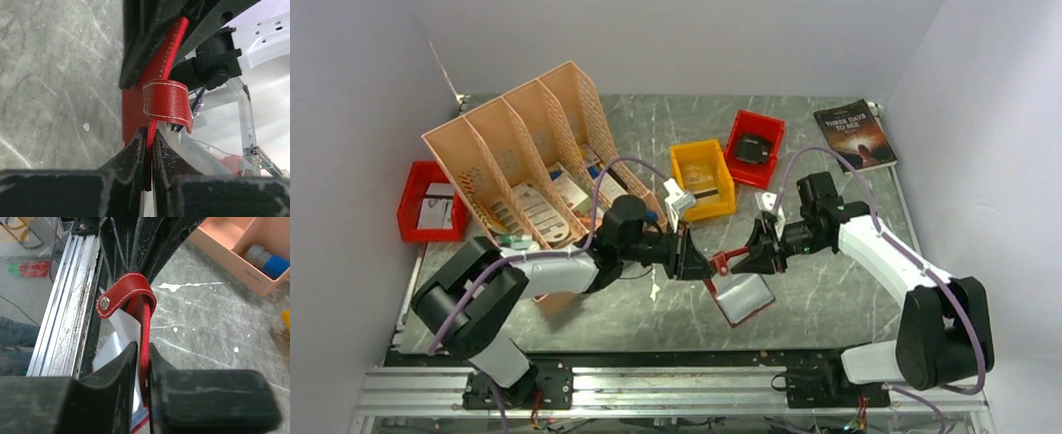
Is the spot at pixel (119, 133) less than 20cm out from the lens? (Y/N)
N.

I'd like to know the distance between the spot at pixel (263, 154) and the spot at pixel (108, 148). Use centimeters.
69.4cm.

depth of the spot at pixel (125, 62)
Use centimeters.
15.9cm.

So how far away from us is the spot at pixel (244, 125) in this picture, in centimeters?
82.4cm.

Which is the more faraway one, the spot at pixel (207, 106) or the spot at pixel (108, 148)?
The spot at pixel (207, 106).

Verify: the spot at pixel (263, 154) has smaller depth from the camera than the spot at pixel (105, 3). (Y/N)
N.

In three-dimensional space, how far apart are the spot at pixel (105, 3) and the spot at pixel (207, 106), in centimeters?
73.9cm.

